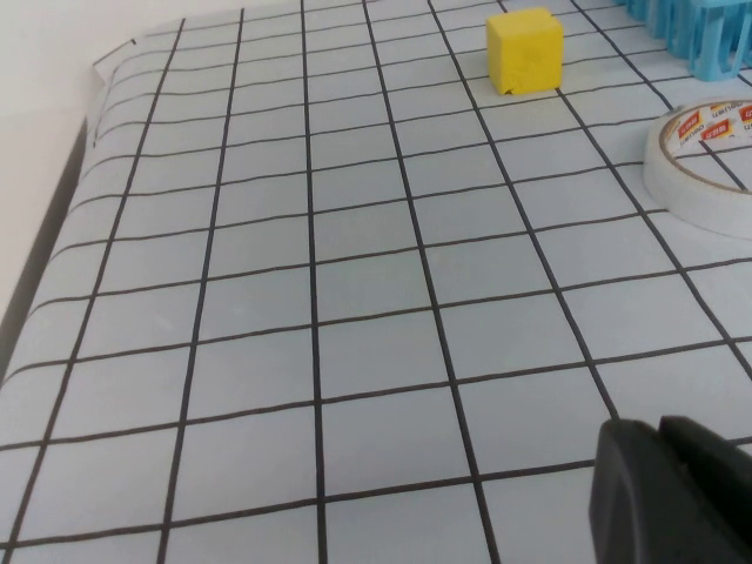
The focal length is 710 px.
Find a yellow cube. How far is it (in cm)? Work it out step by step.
Location: (524, 49)
Edge pixels: (488, 51), (562, 51)
Size in pixels = 562 - 488 = 74 px
Physical size ≈ 4.7 cm
Distance = focal length * physical size / size in pixels = 710 * 4.7 / 74 = 45.1 cm
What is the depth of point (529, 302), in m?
0.31
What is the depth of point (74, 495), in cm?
25.1
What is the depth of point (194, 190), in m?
0.41
